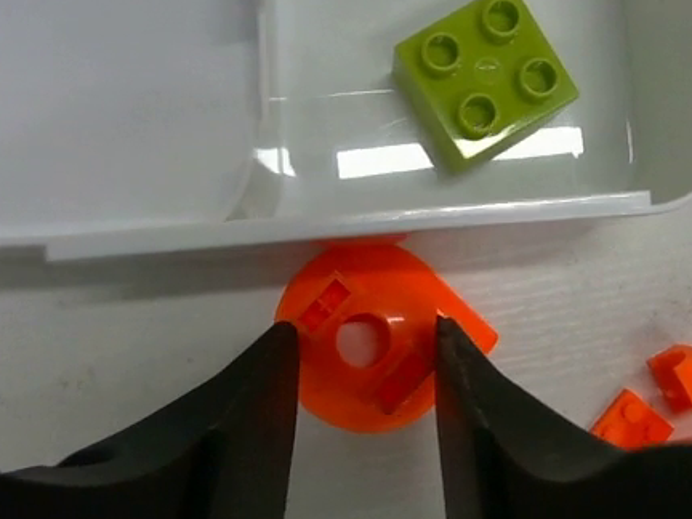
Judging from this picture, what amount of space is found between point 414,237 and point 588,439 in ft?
0.30

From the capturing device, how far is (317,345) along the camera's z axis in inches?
6.05

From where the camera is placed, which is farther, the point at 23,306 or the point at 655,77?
the point at 23,306

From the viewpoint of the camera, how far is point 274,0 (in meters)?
0.16

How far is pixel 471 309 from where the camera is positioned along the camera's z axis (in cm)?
16.0

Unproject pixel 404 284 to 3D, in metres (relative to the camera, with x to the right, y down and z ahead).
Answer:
(0.014, 0.006, 0.154)

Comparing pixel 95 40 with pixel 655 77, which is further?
pixel 95 40

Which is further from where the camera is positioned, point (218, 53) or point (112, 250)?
point (218, 53)

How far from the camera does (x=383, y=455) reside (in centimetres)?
16.3

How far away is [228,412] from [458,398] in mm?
34

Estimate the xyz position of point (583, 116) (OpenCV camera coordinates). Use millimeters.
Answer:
(62, -37, 159)

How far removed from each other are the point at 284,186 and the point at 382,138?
2.8 cm

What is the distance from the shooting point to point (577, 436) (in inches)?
3.10

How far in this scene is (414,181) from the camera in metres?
0.16

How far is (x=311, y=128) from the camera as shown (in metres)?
0.16

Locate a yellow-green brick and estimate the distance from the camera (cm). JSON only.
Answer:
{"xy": [487, 74], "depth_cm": 14.1}

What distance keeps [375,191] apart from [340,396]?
5.2 cm

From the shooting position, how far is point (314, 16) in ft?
0.53
